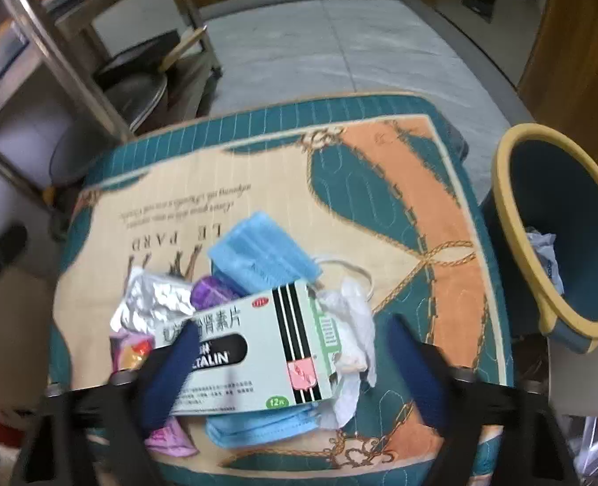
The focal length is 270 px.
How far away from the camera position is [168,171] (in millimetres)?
292

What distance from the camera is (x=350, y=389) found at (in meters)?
0.146

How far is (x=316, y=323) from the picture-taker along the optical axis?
14.4 centimetres

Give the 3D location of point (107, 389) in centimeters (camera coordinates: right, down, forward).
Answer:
(-6.0, 4.5, 6.0)

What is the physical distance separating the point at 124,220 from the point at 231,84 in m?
0.649

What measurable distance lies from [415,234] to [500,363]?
0.136 metres

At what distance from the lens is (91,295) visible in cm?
24.2

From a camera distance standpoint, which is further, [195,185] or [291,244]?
[195,185]

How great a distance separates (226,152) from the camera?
289mm

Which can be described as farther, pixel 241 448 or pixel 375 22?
pixel 375 22

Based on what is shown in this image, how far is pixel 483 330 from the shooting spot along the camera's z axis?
0.574 feet

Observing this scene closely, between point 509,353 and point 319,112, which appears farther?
point 319,112

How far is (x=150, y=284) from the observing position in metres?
0.227

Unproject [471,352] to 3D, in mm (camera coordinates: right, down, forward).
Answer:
(137, 85, 171)

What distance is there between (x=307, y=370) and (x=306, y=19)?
1.299m

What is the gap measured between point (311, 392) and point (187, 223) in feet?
0.669

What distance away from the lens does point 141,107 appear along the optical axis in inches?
15.00

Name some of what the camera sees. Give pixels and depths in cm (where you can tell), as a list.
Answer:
- bin (567, 240)
- crumpled tissue (351, 333): 15.4 cm
- medicine box (258, 355): 14.6 cm
- patterned cushion (382, 170): 24.9 cm
